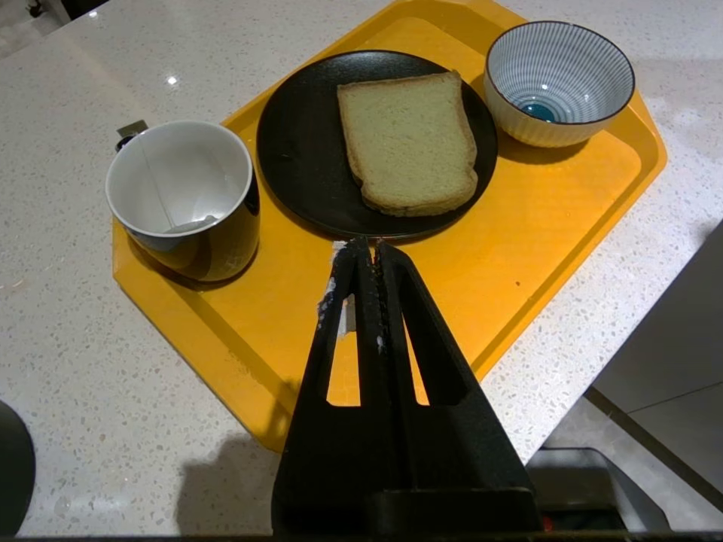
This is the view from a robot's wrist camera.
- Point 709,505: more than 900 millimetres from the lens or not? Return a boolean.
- true
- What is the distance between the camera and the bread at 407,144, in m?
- 0.41 metres
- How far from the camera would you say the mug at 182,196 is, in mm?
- 355 millimetres
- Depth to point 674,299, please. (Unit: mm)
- 769 millimetres
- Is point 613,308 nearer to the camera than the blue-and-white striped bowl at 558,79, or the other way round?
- point 613,308
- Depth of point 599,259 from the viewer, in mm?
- 396 millimetres
